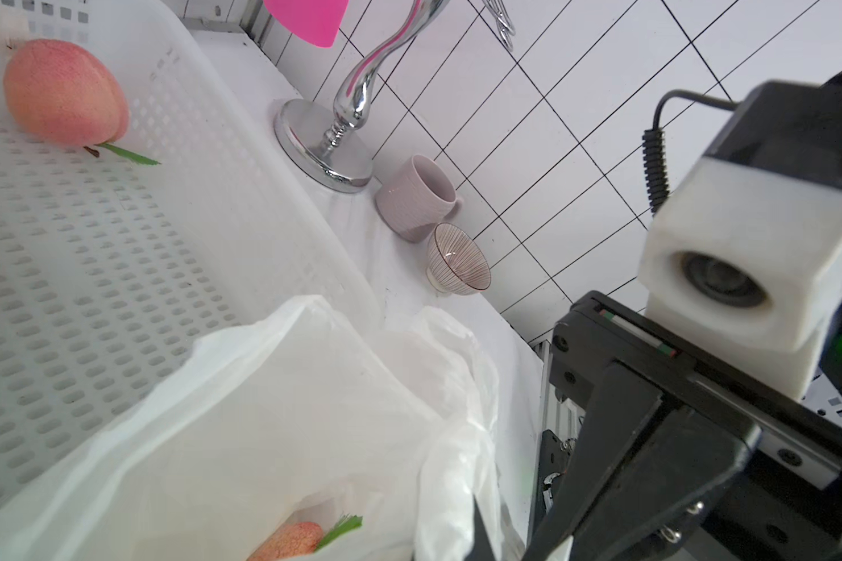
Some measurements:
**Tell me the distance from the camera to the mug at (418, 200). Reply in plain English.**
From where the picture was taken, the mug at (418, 200) is about 54.6 cm away.

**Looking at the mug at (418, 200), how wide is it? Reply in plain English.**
The width of the mug at (418, 200) is 12.0 cm.

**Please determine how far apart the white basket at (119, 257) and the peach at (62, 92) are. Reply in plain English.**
Between the white basket at (119, 257) and the peach at (62, 92), the distance is 11.3 cm.

